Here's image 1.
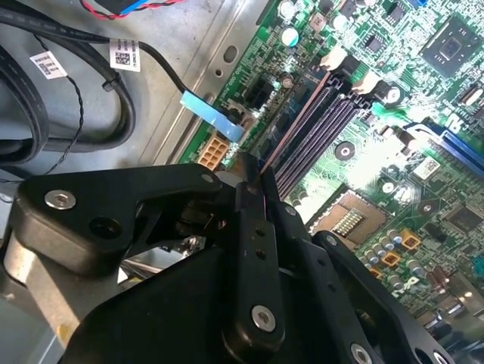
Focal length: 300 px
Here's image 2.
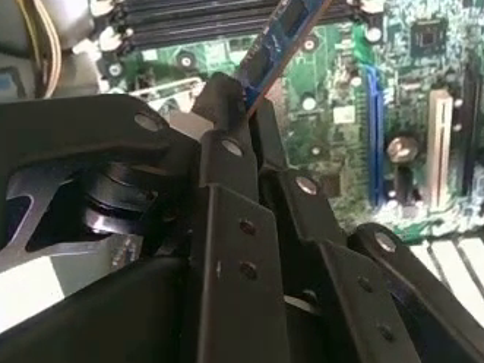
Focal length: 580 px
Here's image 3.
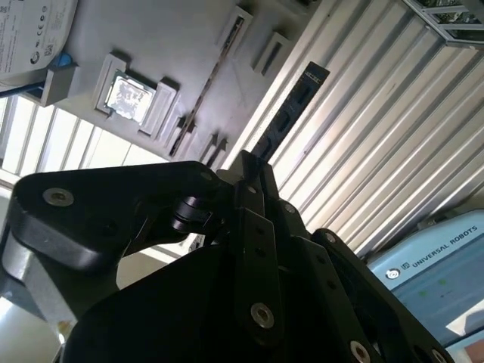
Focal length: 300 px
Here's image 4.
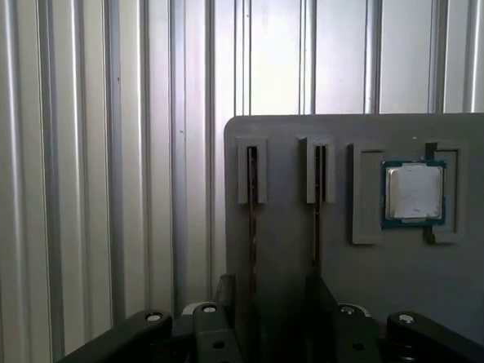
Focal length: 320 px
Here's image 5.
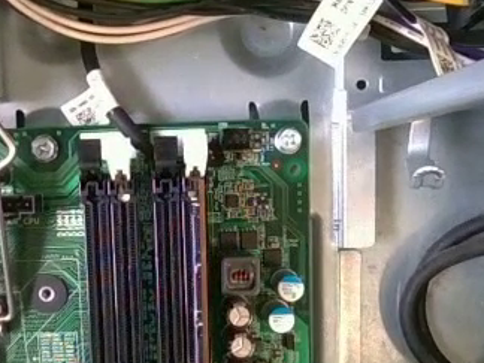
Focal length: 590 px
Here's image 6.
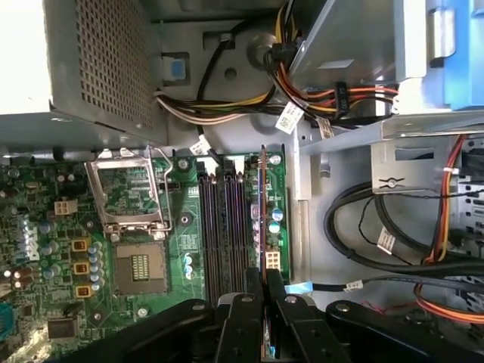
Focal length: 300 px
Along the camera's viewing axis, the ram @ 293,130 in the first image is 166 mm out.
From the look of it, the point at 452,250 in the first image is 217 mm from the camera.
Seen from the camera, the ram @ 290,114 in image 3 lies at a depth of 139 mm.
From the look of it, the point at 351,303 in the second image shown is 86 mm from the camera.
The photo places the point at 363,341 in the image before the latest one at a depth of 198 mm.
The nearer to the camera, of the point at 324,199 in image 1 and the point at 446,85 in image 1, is the point at 446,85 in image 1.
